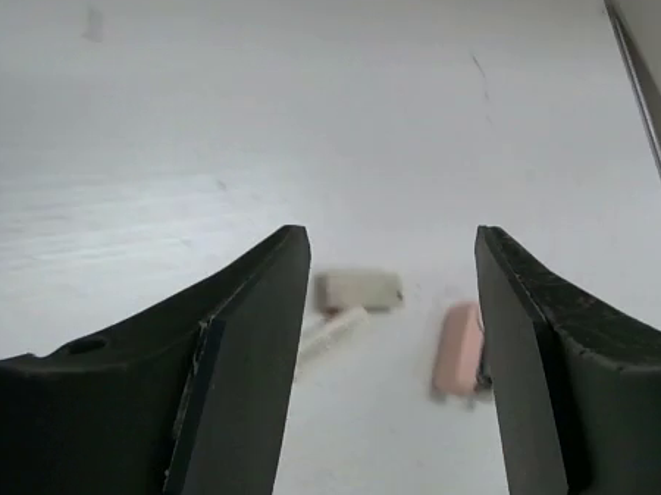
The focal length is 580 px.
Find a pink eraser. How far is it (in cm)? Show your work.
Location: (461, 334)
Edge pixels: (453, 394), (467, 303)
Size in the image = √((467 − 453)² + (394 − 303)²) = 92 px
Real size ≈ 5.8 cm
Depth = focal length × real size / size in the image = 580 × 5.8 / 92 = 36.6 cm
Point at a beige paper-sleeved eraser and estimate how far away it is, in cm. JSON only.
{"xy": [373, 290], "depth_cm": 34.7}
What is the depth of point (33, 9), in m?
0.282
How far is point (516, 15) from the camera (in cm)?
55.3
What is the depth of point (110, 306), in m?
0.266
